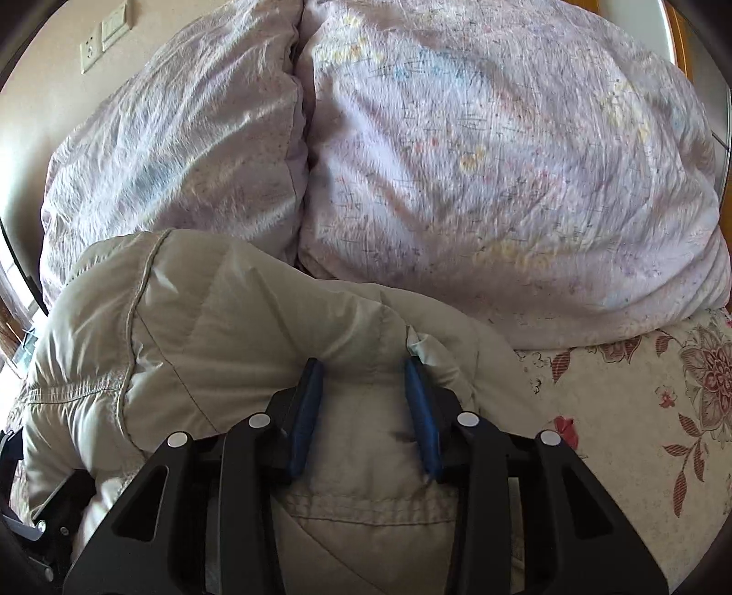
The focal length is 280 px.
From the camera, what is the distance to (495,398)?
0.338ft

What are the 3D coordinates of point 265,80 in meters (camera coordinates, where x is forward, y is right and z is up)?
(0.160, -0.078, 0.167)

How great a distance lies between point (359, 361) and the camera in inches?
4.67

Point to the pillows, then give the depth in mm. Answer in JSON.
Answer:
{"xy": [503, 160], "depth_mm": 150}

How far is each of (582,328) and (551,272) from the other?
5.5 centimetres

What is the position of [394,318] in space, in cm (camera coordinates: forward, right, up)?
(12.1, 1.2, -0.9)

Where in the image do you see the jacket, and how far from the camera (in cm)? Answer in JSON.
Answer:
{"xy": [220, 320], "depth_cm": 11.8}

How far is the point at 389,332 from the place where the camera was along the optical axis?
11.9 cm

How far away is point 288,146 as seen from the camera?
195 millimetres

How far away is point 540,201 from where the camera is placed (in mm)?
154

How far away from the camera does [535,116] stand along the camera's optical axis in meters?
0.128

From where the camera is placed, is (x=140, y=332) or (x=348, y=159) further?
(x=348, y=159)

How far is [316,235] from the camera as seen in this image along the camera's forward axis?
20.9cm

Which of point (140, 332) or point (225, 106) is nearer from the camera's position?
point (140, 332)

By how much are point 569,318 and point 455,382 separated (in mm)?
144

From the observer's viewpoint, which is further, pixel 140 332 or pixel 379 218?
pixel 379 218

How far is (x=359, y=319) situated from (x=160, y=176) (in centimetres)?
22.1

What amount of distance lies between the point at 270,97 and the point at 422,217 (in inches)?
5.96

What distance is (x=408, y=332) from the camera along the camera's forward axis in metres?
0.119
